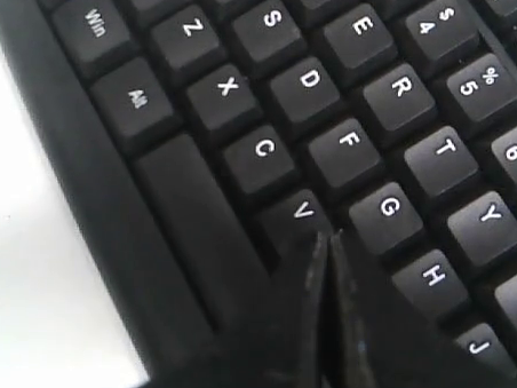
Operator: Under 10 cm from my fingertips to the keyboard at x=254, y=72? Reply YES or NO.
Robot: YES.
